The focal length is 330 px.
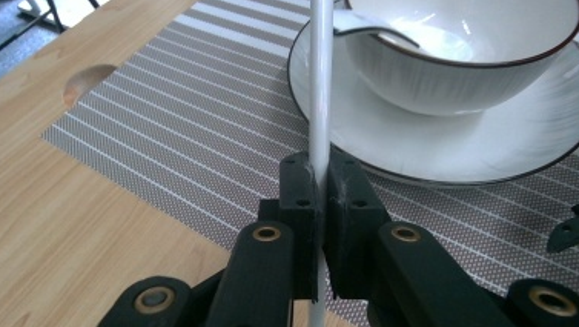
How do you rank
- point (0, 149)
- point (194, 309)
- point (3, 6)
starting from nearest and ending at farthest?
point (194, 309) < point (0, 149) < point (3, 6)

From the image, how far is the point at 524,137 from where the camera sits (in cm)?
19.6

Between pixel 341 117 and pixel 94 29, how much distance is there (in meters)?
0.26

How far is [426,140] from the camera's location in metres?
0.20

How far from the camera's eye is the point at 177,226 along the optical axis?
19.3 centimetres

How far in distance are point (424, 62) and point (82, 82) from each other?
0.26m

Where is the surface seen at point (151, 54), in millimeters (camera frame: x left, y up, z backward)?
(117, 93, -283)

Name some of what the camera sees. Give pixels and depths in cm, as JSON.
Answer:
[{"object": "dark-rimmed plate", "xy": [499, 140], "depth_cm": 19.9}, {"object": "stick", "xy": [321, 102], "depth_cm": 9.2}, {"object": "white bowl", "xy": [458, 49], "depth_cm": 20.6}, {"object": "white spoon", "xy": [360, 23], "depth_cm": 14.5}]

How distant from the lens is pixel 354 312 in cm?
16.0

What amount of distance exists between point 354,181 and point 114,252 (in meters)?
0.16

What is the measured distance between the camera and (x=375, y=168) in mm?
167

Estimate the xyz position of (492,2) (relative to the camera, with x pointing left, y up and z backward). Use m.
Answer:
(-0.120, 0.095, -0.199)

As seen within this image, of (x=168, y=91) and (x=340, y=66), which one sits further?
(x=168, y=91)

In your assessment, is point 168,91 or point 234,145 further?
point 168,91

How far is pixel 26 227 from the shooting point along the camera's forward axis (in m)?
0.20

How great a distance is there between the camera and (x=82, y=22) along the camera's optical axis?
0.32 meters

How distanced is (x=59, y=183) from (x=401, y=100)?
220 mm

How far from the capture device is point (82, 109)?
0.25m
